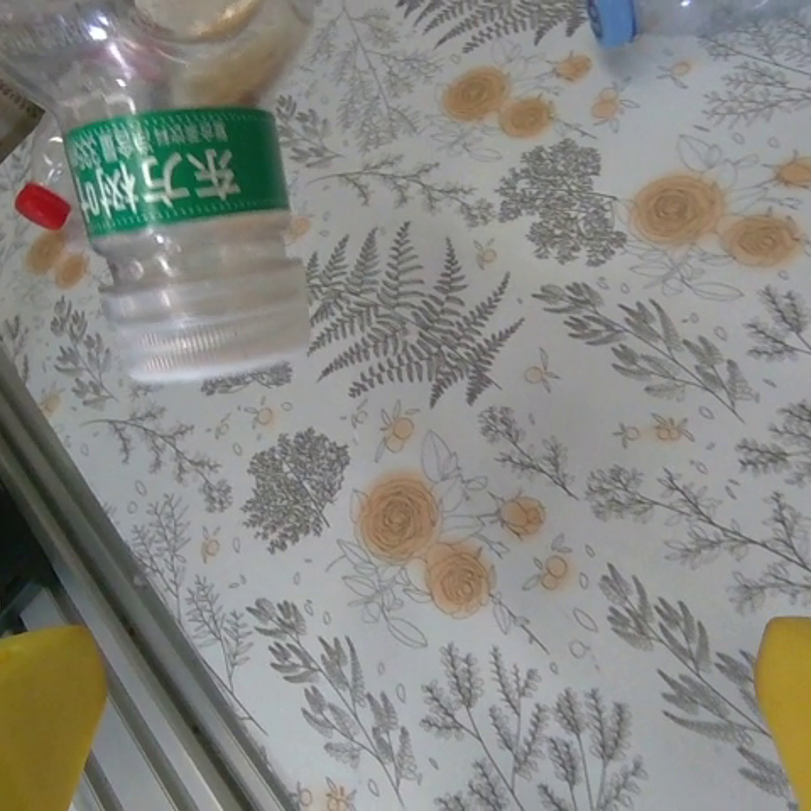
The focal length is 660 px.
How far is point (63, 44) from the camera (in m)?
0.112
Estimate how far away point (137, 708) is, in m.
0.313
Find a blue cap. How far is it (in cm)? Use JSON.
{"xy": [614, 26], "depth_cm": 32.0}
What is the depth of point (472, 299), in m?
0.332
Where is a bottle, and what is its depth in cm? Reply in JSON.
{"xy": [152, 85], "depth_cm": 11.3}
